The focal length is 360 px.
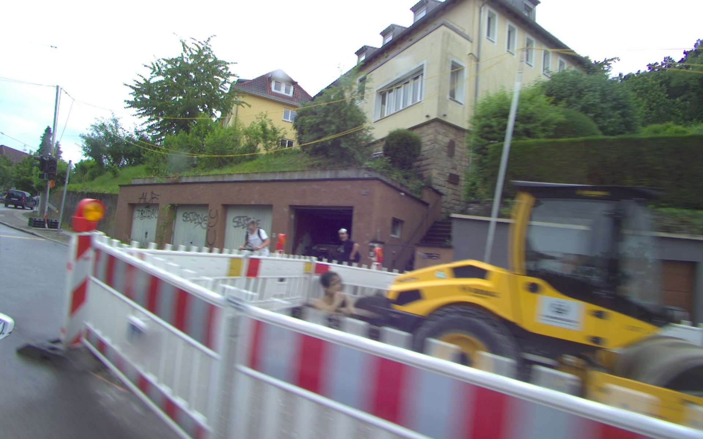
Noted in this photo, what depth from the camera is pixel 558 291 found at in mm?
4059

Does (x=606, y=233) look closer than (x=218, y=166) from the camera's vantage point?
Yes

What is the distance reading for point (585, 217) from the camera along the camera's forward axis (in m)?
4.97

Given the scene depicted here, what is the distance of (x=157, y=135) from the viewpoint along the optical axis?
2550cm

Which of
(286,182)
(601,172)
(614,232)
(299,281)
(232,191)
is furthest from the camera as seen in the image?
(232,191)

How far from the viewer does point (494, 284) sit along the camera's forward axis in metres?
4.34

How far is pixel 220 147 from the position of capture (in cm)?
1556

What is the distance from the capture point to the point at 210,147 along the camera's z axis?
1557 centimetres

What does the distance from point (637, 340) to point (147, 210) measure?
53.5ft

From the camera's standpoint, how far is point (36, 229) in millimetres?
15363

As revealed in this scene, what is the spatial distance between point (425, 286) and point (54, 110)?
1849 centimetres

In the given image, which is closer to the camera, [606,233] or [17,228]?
[606,233]

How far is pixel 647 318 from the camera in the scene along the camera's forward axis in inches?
147

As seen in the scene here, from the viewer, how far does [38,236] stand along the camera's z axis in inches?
544

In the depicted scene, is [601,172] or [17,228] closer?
[601,172]

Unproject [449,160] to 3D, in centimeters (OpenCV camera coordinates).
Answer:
(412, -282, 1538)

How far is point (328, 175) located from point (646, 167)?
779 centimetres

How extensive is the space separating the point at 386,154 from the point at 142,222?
10.5 metres

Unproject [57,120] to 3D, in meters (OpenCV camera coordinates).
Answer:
(-12.85, -4.56, 15.71)

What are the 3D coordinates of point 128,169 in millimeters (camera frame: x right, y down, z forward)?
(-13534, -3488, 21808)

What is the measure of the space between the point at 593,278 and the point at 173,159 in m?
16.2

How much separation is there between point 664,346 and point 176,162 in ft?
56.9

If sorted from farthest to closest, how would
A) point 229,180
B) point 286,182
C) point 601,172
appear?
point 229,180 → point 286,182 → point 601,172
